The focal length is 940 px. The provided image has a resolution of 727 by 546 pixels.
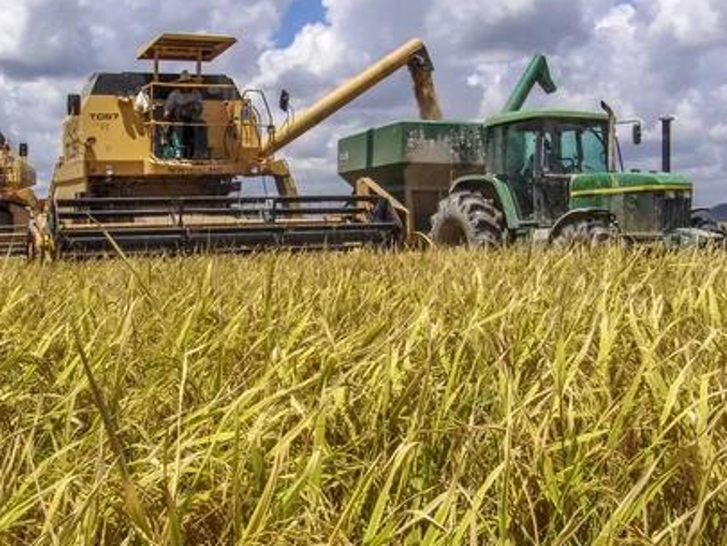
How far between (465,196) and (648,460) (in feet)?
30.4

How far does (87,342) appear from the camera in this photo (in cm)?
223

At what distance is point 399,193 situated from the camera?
1353cm

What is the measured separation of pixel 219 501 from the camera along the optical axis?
1.29 metres

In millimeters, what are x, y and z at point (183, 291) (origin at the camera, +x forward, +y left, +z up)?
(3109, 597, -63)

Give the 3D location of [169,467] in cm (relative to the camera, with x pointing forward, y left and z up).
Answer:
(122, 25, -25)

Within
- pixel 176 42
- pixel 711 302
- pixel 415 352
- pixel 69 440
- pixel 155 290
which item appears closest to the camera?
pixel 69 440

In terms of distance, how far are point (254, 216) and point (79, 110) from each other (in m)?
3.68

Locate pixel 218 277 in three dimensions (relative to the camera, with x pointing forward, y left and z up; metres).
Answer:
(3.55, 0.55, -0.02)

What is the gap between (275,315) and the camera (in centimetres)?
273

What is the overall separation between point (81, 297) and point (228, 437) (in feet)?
5.78

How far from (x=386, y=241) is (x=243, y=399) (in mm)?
8884

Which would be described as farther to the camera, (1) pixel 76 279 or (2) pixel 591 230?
(2) pixel 591 230

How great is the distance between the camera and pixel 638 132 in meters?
9.40

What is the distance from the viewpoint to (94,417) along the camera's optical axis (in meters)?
1.73

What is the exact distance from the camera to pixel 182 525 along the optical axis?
1.21m

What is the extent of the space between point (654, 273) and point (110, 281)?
2413 millimetres

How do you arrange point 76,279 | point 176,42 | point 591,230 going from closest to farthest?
point 76,279 → point 591,230 → point 176,42

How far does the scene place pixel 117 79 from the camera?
41.6ft

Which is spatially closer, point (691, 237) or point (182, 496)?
point (182, 496)

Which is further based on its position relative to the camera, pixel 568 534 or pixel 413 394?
pixel 413 394

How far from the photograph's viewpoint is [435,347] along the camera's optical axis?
177 cm

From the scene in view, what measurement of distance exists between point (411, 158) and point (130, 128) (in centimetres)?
381
